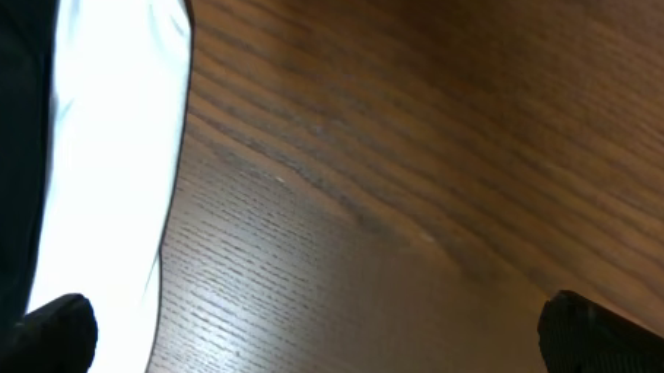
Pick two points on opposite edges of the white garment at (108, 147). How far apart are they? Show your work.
Physical size ≈ 5.8 cm
Opposite edges: (52, 142), (177, 154)
Size in pixels = √((177 - 52)² + (154 - 142)²) = 126 px
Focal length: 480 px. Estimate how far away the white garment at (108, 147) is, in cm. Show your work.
Distance = focal length · physical size / size in pixels = 480 · 5.8 / 126 = 22.1 cm
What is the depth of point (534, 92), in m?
0.23
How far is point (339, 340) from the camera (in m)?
0.25
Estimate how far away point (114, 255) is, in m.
0.23
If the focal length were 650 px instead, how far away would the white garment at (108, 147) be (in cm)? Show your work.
Distance = focal length · physical size / size in pixels = 650 · 5.8 / 126 = 29.9 cm
